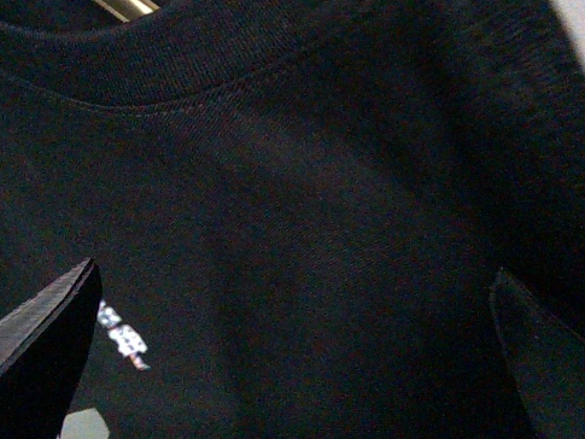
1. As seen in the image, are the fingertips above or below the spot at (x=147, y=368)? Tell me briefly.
The fingertips appear above the spot at (x=147, y=368) in the image.
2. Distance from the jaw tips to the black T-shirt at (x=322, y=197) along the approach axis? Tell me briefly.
20 mm more.
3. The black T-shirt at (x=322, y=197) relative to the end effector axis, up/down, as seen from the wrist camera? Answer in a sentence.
You need 8 mm up.
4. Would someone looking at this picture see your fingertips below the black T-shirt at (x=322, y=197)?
Yes.
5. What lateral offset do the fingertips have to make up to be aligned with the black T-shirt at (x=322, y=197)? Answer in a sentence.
It comes to 8 mm to the right.
